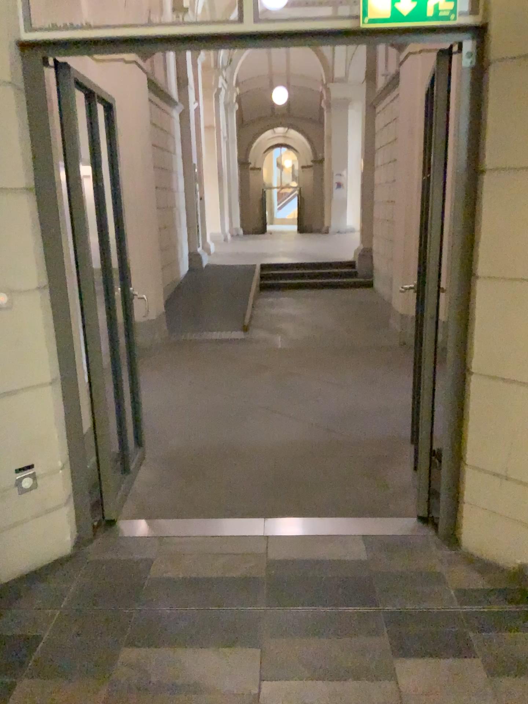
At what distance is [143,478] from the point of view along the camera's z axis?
3412 millimetres

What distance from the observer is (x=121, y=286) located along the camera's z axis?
3.20 metres

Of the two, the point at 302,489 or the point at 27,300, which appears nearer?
the point at 27,300

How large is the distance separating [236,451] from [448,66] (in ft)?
8.09

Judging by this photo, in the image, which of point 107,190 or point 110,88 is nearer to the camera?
point 107,190

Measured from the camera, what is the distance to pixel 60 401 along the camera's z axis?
8.47 feet

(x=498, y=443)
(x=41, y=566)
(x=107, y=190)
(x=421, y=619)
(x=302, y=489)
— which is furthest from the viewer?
(x=302, y=489)

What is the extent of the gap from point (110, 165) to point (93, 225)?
34 cm

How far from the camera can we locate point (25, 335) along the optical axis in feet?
7.93

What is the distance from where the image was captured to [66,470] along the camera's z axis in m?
2.62

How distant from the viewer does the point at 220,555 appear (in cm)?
263

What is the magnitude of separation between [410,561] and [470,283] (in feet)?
4.01

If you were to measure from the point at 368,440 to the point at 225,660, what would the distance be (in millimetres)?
2043

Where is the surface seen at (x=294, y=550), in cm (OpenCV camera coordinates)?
(14, 93, 265)

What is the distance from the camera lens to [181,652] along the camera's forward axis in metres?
2.07

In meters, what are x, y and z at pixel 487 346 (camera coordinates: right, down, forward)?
(0.90, 0.01, 2.35)

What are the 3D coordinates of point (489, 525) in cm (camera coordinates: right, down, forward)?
(97, 77, 250)

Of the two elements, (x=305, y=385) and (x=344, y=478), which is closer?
(x=344, y=478)

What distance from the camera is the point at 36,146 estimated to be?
7.82 feet

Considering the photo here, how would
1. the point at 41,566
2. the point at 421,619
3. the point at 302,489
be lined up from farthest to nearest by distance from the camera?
1. the point at 302,489
2. the point at 41,566
3. the point at 421,619

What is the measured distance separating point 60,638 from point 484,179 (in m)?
2.35

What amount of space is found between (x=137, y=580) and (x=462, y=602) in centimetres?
132

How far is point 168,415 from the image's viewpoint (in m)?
4.39
